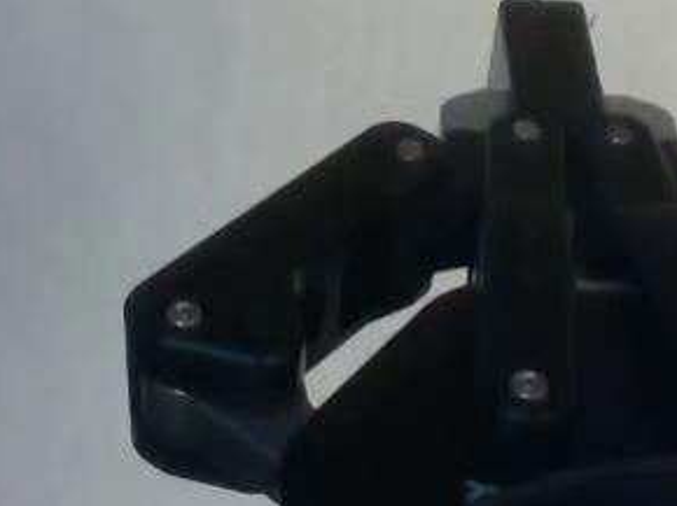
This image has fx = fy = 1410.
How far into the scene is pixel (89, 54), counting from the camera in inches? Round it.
Pixel (89, 54) is at a depth of 17 in.
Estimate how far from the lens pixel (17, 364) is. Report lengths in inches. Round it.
The distance between the lens and pixel (17, 364) is 19 in.
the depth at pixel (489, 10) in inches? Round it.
The range from the camera to pixel (489, 10) is 17 in.
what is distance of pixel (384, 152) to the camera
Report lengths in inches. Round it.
Pixel (384, 152) has a depth from the camera of 7 in.
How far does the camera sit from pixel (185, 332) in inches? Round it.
Measured from the camera, pixel (185, 332) is 6 in away.
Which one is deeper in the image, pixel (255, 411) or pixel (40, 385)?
Checking pixel (40, 385) against pixel (255, 411), the farther from the camera turns out to be pixel (40, 385).
